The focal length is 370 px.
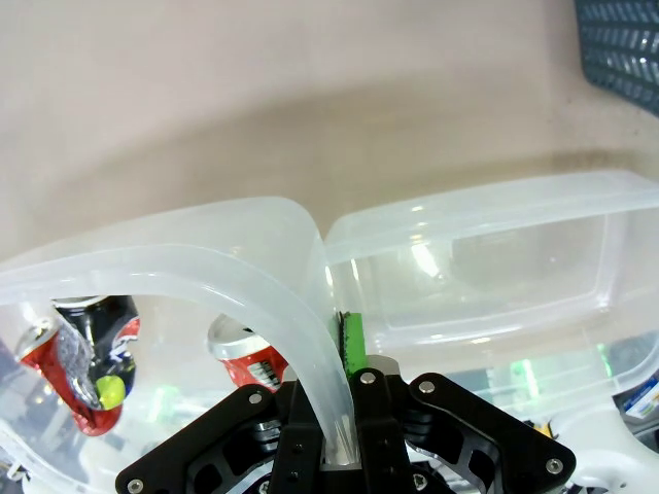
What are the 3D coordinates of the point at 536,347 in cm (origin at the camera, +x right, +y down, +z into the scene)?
(23.7, 10.6, 37.6)

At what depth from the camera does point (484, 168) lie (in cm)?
28.1

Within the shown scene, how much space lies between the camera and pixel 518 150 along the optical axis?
0.27 meters

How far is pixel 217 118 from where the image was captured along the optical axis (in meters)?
0.28

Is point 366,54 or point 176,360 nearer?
point 366,54

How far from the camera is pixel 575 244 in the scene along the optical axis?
30.5 centimetres

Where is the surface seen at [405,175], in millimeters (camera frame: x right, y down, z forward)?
(60, -63, 292)

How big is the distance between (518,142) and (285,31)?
19.9cm

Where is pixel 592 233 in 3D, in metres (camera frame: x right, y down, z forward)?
(0.251, -0.020, 0.296)

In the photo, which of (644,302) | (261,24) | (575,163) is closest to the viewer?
(261,24)

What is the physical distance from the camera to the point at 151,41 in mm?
248

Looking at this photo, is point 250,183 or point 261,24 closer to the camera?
point 261,24

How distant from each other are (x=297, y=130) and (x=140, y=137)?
143mm

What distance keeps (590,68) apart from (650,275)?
0.821 feet

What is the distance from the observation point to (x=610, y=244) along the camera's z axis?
0.985 feet

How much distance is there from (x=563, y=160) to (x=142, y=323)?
47.7 cm

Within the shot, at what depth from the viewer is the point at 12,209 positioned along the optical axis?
34.8 cm

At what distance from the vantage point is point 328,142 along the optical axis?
284 millimetres

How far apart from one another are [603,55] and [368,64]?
0.18 meters

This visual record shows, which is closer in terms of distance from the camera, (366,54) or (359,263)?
(366,54)

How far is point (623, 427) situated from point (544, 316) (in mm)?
234

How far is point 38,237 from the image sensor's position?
36.6 centimetres

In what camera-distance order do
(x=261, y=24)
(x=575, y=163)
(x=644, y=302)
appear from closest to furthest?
(x=261, y=24)
(x=575, y=163)
(x=644, y=302)
